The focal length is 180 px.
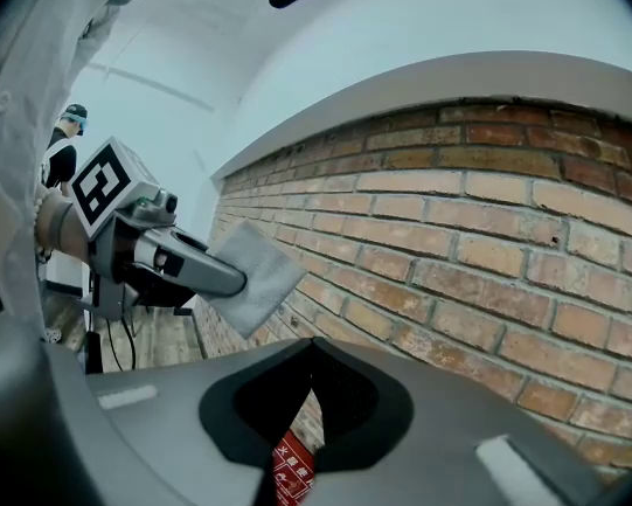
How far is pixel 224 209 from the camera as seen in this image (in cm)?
130.4

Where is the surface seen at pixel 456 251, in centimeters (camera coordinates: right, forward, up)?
(23.4, 24.9, 0.2)

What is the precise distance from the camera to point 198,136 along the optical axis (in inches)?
54.17

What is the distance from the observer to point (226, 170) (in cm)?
117.5

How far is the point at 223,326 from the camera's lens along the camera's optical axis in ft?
2.89

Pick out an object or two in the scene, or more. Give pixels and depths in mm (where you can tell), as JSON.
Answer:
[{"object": "box", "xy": [290, 475]}, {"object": "cloth", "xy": [252, 275], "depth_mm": 170}]

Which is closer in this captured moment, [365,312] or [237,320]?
[237,320]

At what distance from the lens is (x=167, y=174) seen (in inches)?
50.47

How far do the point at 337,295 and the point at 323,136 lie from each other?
1.780 ft

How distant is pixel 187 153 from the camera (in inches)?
53.26

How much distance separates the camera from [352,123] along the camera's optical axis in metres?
0.47

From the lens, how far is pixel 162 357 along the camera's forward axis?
3.074ft

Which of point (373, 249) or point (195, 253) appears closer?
point (195, 253)

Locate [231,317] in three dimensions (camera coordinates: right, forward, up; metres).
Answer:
(-0.085, 0.163, -0.065)

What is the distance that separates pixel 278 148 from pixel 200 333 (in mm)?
1525

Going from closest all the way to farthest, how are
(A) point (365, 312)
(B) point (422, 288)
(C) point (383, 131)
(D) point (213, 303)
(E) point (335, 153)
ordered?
(D) point (213, 303), (B) point (422, 288), (A) point (365, 312), (C) point (383, 131), (E) point (335, 153)

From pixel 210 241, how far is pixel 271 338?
1.25 metres

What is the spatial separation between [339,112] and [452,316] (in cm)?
52.5
